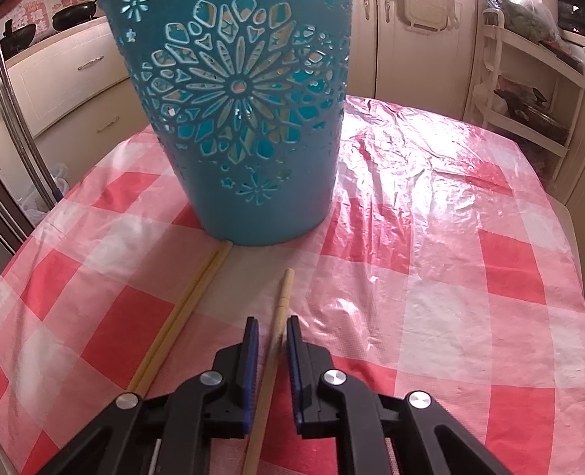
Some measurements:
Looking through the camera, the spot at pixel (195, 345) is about 12 cm away.
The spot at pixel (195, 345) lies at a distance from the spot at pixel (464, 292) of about 15 cm.
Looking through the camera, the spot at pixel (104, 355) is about 11 cm away.
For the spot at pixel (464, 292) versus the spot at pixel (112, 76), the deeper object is the spot at pixel (112, 76).
